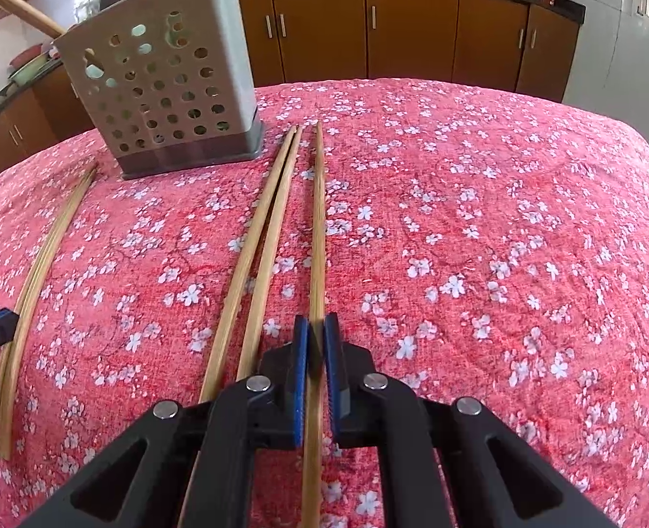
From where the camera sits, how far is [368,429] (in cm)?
6.8

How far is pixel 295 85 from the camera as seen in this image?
0.285 metres

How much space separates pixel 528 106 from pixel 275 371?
0.381 meters

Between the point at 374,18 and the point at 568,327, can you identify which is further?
the point at 374,18

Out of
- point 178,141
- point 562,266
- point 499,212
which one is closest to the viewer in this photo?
point 562,266

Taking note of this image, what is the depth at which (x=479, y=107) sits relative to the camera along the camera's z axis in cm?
25.1

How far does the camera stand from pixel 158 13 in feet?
0.351

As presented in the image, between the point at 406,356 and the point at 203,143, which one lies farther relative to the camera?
the point at 203,143

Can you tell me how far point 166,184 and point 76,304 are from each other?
111 mm

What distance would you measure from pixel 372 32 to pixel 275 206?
1270mm

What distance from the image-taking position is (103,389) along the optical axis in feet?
0.368

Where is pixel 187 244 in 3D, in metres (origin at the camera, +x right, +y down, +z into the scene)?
(-0.079, -0.011, 0.163)

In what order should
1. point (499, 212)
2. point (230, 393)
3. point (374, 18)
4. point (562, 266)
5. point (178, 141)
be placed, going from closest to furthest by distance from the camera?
point (230, 393) < point (562, 266) < point (499, 212) < point (178, 141) < point (374, 18)

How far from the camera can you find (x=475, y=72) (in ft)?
3.611

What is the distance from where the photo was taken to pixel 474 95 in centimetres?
26.8

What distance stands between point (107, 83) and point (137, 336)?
16.9cm

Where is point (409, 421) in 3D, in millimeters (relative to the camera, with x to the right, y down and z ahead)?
(21, 38, 64)

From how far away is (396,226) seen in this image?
162mm

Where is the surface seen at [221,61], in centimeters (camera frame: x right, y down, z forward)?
(-6.2, -12.2, 14.5)

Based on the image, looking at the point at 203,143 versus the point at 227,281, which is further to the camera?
the point at 203,143

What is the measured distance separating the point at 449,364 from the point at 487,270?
0.184ft

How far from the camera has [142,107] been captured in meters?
0.162

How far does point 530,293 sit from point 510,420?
0.067m
